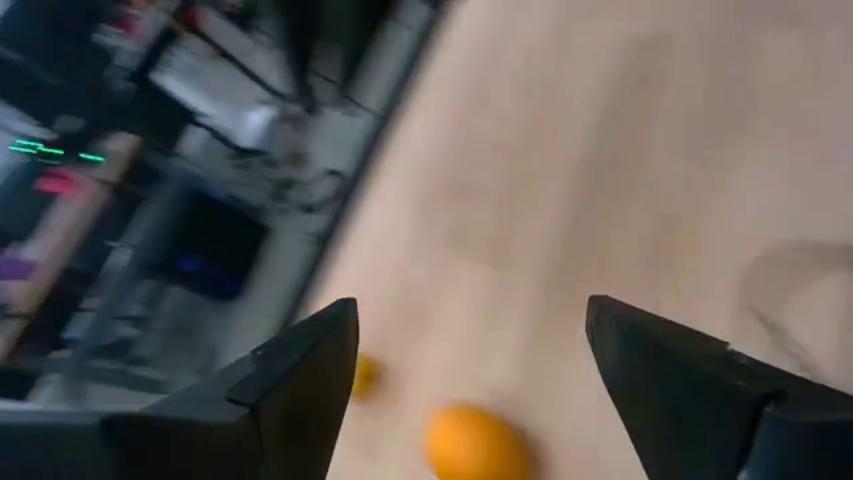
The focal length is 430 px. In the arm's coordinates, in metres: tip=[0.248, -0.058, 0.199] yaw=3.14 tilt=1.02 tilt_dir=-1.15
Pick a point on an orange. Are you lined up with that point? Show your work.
Orange: at (475, 446)
Spot straight below the gripper: (644, 426)
Error right in the picture ~ -0.099 m
Error up in the picture ~ -0.008 m
Picture right, in the arm's axes = (cos(yaw), sin(yaw)) = (cos(3.14), sin(3.14)) = (-1.000, 0.002)
Picture up, in the arm's axes = (-sin(yaw), cos(yaw)) = (-0.002, -1.000)
Move = error right * picture right + error up * picture up = -0.099 * (-1.000, 0.002) + (-0.008) * (-0.002, -1.000) = (0.099, 0.008) m
New position = tip + move = (0.248, -0.058) + (0.099, 0.008) = (0.347, -0.050) m
Length of the move = sqrt(0.099**2 + 0.008**2) = 0.099 m
Lined up (within 0.02 m)? 0.099 >= 0.02, so no
